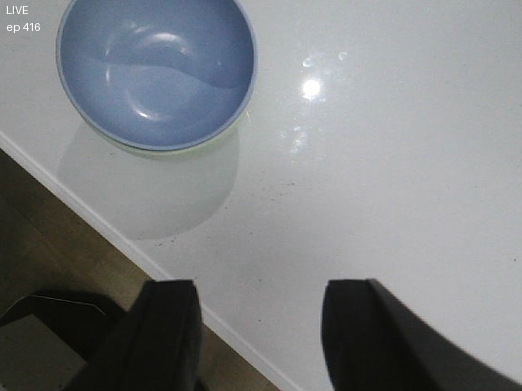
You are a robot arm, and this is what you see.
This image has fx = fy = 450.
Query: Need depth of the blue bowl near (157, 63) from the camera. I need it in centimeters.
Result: 37.2 cm.
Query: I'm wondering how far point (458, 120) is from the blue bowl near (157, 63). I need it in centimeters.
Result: 26.2 cm.
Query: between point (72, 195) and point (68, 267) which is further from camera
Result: Point (68, 267).
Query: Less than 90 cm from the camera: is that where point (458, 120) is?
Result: Yes.
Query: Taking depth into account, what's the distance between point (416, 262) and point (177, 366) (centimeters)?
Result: 30.6 cm.
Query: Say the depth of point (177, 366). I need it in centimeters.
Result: 8.1 cm.
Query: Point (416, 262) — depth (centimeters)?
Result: 35.5 cm.
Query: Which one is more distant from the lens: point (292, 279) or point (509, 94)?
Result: Point (509, 94).
